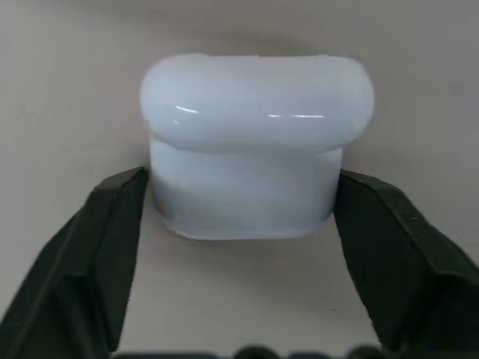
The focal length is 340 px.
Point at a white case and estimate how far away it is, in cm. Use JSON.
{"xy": [250, 148], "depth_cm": 7.6}
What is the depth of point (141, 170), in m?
0.098
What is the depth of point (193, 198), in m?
0.090
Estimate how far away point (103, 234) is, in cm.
6.6
